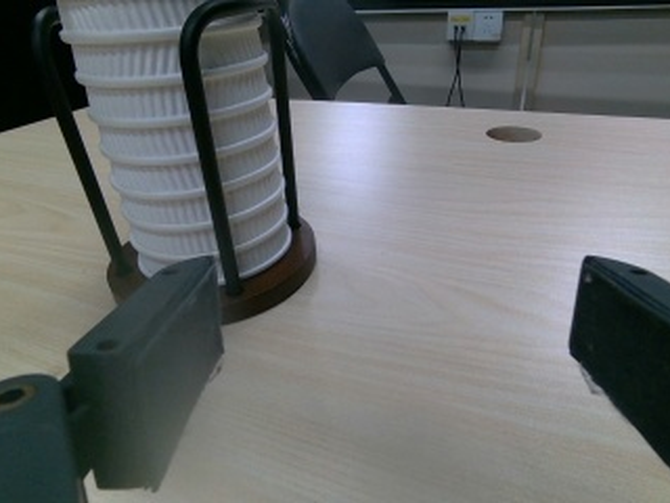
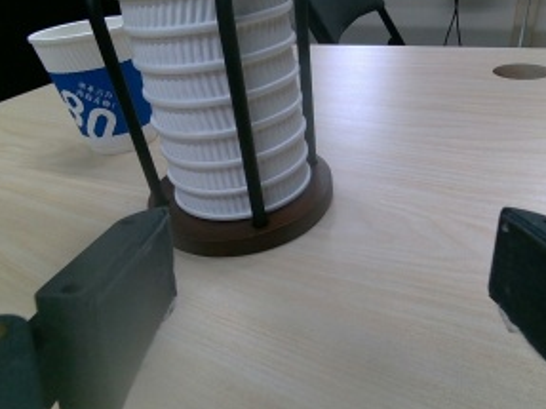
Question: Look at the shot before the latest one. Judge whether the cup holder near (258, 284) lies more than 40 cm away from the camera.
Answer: No

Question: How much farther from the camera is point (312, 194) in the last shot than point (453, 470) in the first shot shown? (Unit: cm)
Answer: 8.4

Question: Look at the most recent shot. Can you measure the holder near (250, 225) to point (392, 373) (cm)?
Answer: 9.8

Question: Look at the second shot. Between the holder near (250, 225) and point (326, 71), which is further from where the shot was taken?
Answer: point (326, 71)

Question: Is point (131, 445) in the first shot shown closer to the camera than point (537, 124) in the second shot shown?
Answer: Yes

